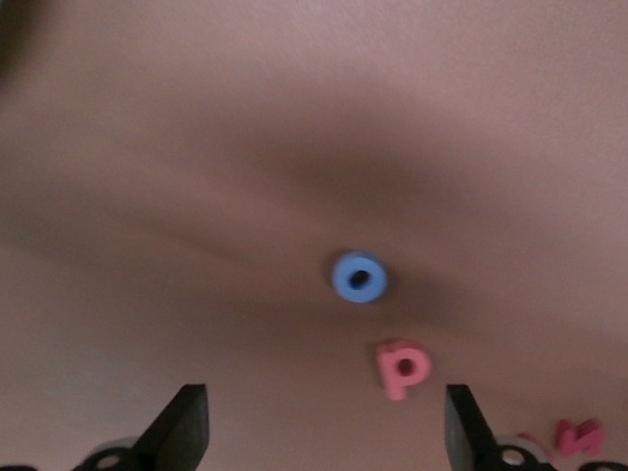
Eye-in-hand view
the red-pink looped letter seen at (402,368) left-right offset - 3.5 cm to the right
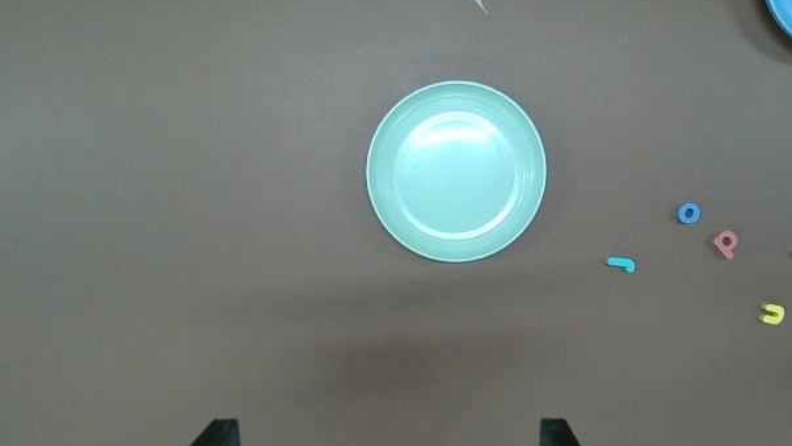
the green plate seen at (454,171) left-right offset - 4.4 cm to the right
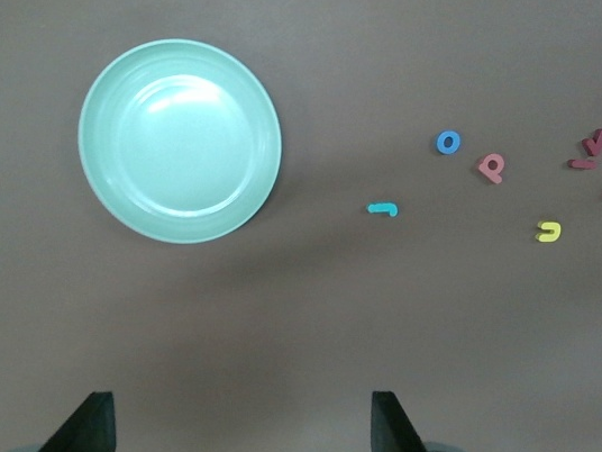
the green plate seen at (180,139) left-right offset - 8.4 cm to the left
